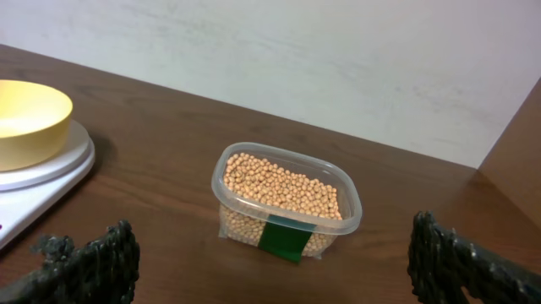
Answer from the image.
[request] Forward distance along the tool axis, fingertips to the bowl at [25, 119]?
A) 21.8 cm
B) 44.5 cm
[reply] A
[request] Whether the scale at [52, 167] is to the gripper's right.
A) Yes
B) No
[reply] B
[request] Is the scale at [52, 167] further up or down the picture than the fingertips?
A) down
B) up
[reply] B
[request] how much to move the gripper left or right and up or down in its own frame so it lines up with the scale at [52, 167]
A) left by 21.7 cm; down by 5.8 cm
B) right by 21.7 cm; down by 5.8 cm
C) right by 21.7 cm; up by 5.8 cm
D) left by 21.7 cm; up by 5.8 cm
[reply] A
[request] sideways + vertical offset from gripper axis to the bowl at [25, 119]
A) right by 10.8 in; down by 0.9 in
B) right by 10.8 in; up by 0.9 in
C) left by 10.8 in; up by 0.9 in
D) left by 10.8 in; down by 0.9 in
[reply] D
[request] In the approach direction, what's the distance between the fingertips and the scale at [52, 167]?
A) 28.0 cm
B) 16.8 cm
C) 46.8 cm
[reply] B
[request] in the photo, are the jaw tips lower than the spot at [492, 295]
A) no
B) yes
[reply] A
